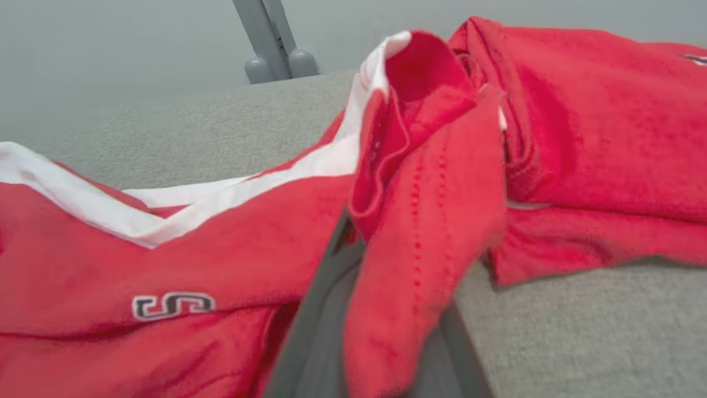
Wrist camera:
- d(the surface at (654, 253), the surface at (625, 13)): 20.7in
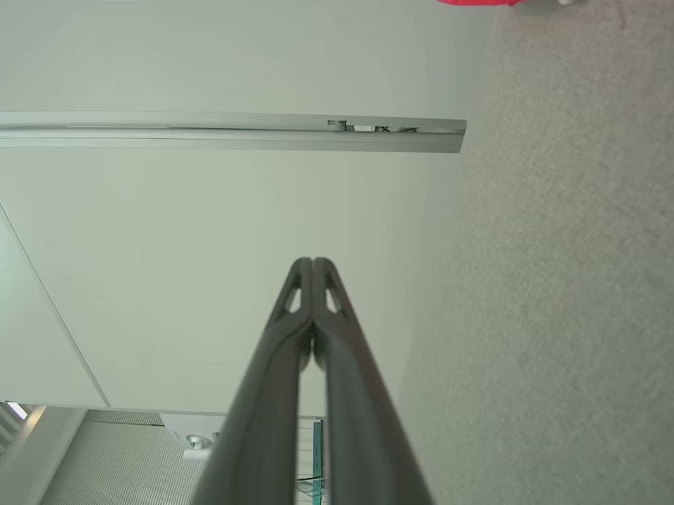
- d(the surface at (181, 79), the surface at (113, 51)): 4.8in
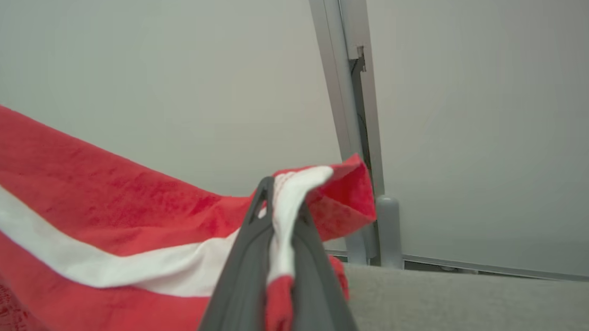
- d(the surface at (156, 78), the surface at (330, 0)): 13.8in
